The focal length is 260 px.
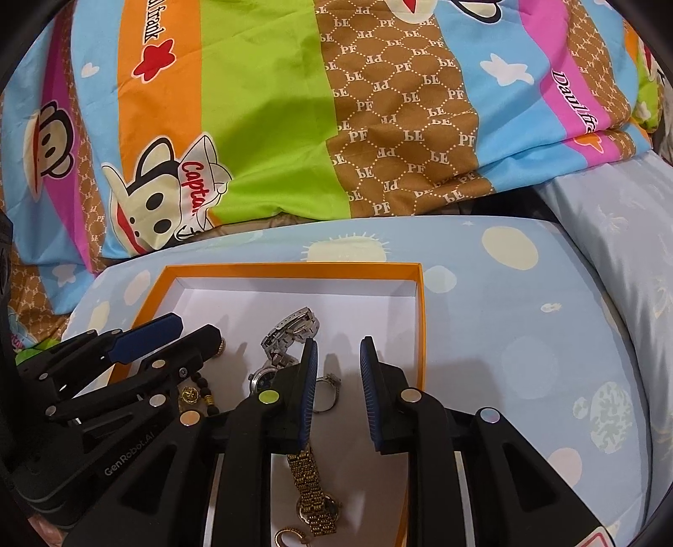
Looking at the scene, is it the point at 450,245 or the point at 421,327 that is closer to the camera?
the point at 421,327

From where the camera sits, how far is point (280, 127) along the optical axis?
0.754 feet

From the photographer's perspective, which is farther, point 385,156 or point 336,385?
point 385,156

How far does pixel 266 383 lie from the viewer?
13.6 centimetres

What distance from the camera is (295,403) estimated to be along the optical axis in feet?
0.25

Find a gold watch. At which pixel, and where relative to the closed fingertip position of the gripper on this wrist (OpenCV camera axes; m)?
(311, 491), offset (-0.014, 0.066, -0.032)

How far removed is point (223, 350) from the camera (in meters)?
0.17

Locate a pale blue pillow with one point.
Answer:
[621, 235]

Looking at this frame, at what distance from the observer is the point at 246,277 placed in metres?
0.18

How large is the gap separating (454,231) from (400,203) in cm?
6.3

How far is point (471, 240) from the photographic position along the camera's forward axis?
190 mm

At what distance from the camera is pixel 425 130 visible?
0.19 meters

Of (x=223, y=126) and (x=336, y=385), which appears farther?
(x=223, y=126)

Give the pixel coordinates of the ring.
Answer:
(328,393)

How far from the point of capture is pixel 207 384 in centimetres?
15.1

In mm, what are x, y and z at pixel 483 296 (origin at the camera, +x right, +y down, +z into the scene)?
(98, 9, 157)

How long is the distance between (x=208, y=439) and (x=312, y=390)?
1.68 inches

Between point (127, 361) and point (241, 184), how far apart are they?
0.22m

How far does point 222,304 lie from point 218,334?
6.2 centimetres

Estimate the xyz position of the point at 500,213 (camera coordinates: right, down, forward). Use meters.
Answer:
(0.164, -0.071, 0.220)
